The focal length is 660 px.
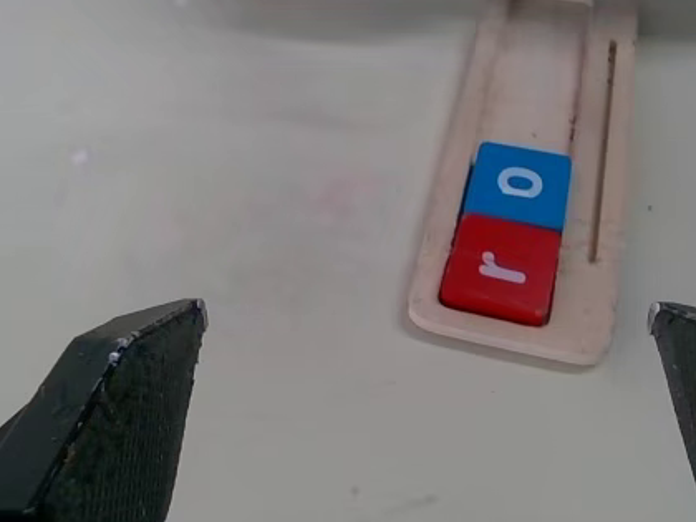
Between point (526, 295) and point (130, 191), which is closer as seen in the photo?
point (526, 295)

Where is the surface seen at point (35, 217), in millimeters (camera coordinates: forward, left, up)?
(212, 100, 14)

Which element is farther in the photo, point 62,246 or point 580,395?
point 62,246

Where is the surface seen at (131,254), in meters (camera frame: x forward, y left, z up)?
(0.203, 0.067, 0.002)

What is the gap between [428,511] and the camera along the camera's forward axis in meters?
0.16

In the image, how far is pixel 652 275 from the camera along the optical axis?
0.20m

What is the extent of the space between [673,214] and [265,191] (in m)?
0.13

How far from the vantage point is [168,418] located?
8.6 centimetres

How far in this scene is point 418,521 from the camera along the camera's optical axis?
0.522ft

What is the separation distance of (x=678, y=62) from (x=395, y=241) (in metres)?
0.14

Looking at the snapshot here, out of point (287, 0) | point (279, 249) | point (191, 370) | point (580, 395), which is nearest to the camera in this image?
point (191, 370)

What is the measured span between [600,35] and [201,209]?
16.6 centimetres

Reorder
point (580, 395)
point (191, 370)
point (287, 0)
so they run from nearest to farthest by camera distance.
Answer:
point (191, 370), point (580, 395), point (287, 0)

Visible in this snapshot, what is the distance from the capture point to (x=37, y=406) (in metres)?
0.07

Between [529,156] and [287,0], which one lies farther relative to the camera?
[287,0]

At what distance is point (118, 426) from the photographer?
0.07 metres

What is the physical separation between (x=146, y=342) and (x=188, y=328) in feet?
0.05

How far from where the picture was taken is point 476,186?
8.16 inches

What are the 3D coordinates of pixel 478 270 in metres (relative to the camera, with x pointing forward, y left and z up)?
(0.191, -0.038, -0.003)

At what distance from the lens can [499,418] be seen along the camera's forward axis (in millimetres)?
174

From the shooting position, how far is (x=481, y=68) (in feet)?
0.79

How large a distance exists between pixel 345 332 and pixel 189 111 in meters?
0.10

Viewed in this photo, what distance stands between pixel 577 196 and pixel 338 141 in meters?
0.08
